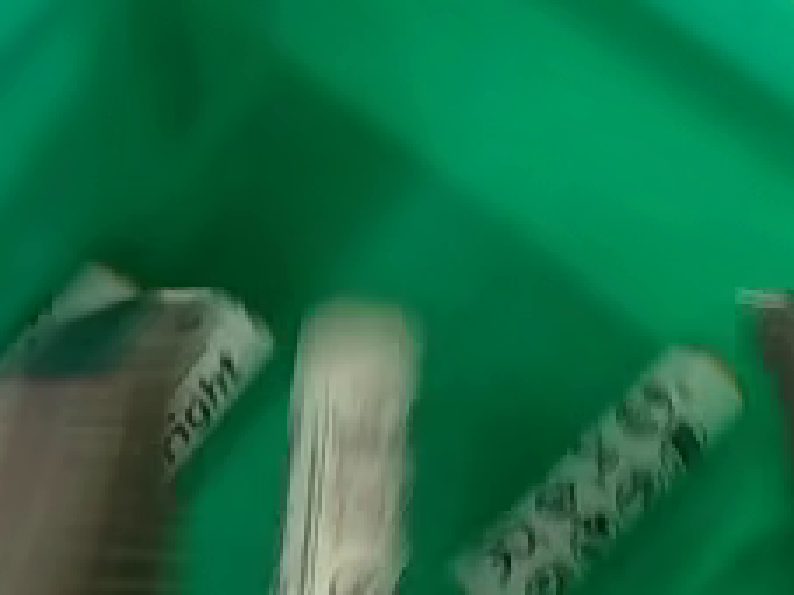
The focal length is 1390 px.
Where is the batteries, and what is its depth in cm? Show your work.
Pixel: (341, 544)
Opposite edges: (283, 536), (408, 549)
Span in pixels = √((408 − 283)² + (549 − 536)²) = 126 px
Real span ≈ 1.6 cm
Depth = focal length × real span ÷ span in pixels = 1390 × 1.6 ÷ 126 = 17.7 cm
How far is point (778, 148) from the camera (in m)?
0.148
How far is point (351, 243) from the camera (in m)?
0.207
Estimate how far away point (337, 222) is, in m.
0.208
